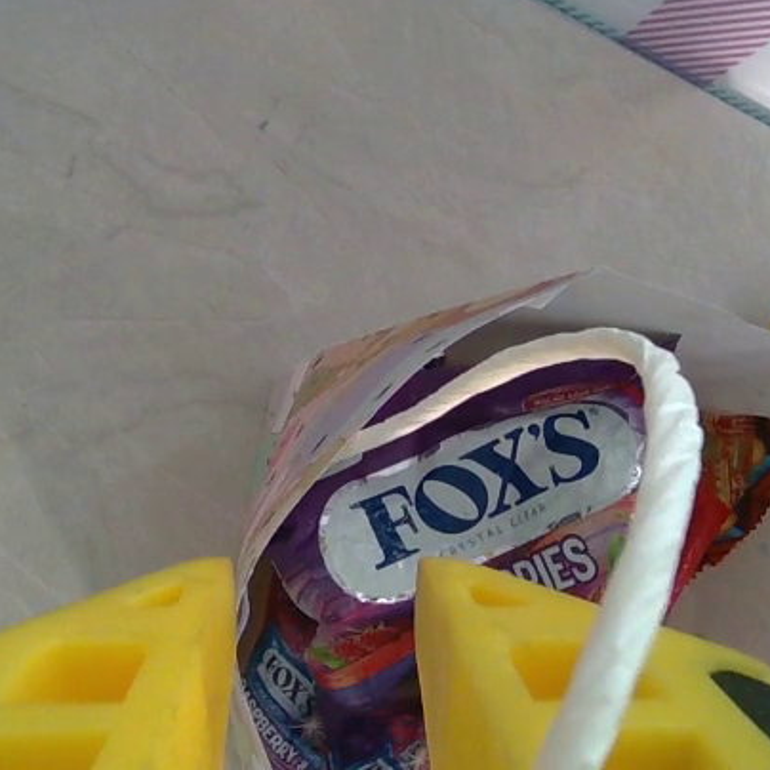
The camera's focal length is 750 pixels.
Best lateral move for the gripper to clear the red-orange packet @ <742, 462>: left.
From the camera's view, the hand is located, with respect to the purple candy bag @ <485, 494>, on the left.
